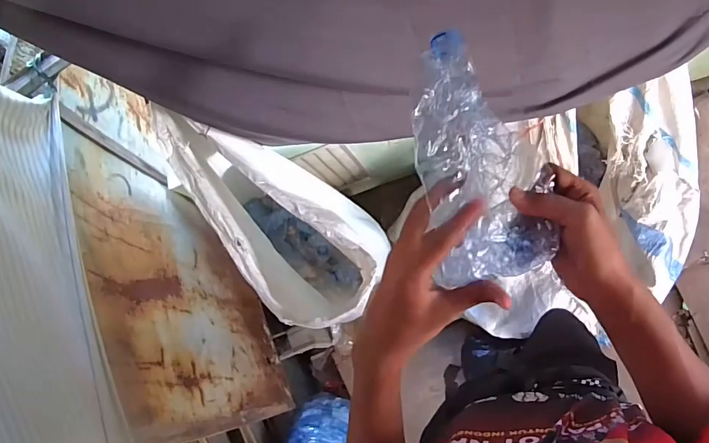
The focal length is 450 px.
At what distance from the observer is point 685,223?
1.07m

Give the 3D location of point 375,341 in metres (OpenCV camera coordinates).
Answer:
(0.014, 0.099, 0.368)

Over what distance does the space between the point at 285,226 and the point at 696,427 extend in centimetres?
115.0

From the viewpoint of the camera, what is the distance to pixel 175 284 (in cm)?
103.2

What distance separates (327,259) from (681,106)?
1.05 m

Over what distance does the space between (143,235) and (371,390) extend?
0.79 metres

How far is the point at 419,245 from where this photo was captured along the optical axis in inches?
13.92

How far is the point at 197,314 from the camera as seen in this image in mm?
1077

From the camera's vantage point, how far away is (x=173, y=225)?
111.4 centimetres

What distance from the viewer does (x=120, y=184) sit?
930 mm

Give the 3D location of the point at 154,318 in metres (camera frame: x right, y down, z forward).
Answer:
(-0.439, 0.207, 0.890)

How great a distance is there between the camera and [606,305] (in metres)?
0.33

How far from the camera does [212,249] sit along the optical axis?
128.6 centimetres

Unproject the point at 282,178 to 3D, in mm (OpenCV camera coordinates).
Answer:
(-161, -92, 992)

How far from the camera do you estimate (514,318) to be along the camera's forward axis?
126.2cm
